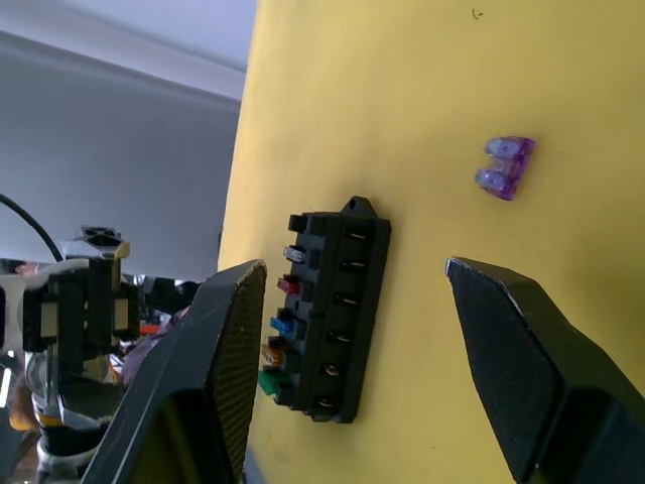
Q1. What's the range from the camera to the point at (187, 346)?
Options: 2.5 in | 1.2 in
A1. 2.5 in

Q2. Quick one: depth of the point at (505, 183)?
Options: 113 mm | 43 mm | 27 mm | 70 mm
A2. 113 mm

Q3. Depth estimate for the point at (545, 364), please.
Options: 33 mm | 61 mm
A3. 61 mm

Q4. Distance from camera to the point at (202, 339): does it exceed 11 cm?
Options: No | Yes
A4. No

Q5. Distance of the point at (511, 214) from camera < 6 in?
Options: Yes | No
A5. Yes

